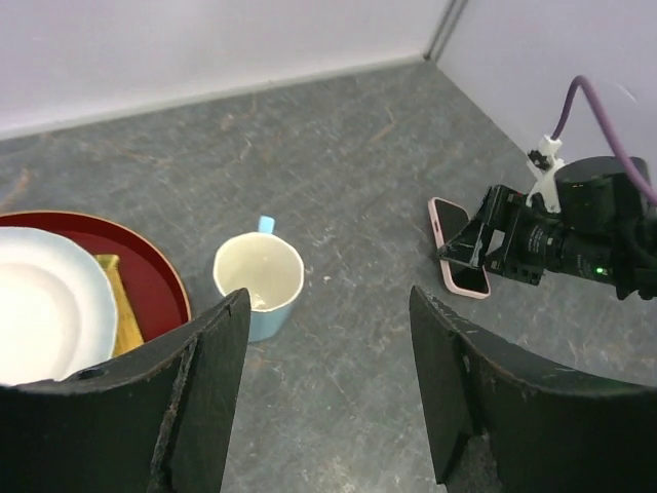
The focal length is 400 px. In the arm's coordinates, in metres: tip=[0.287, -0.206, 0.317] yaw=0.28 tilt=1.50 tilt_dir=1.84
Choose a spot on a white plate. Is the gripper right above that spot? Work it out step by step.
White plate: pixel (58, 305)
Going straight down, the gripper lands at: (262, 444)
Error right in the image: about -0.199 m
Error up in the image: about 0.095 m
Image right, in the arm's axes = (cos(yaw), sin(yaw)) = (cos(0.28), sin(0.28)) = (0.961, 0.276)
Image up, in the arm's axes = (-sin(yaw), cos(yaw)) = (-0.276, 0.961)
Move = error right * image right + error up * image up = -0.199 * (0.961, 0.276) + 0.095 * (-0.276, 0.961) = (-0.217, 0.036) m
Target = tip + move = (0.287, -0.206) + (-0.217, 0.036) = (0.070, -0.170) m
Length of the move = sqrt((-0.217)^2 + 0.036^2) = 0.220 m
Lined up (within 0.02 m)? 0.220 >= 0.02, so no
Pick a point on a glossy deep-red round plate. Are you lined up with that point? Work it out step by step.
Glossy deep-red round plate: pixel (154, 287)
Going straight down, the gripper lands at: (262, 444)
Error right in the image: about -0.136 m
Error up in the image: about 0.152 m
Image right, in the arm's axes = (cos(yaw), sin(yaw)) = (cos(0.28), sin(0.28)) = (0.961, 0.276)
Image up, in the arm's axes = (-sin(yaw), cos(yaw)) = (-0.276, 0.961)
Move = error right * image right + error up * image up = -0.136 * (0.961, 0.276) + 0.152 * (-0.276, 0.961) = (-0.173, 0.109) m
Target = tip + move = (0.287, -0.206) + (-0.173, 0.109) = (0.114, -0.097) m
Length of the move = sqrt((-0.173)^2 + 0.109^2) = 0.204 m
Lined up (within 0.02 m)? 0.204 >= 0.02, so no
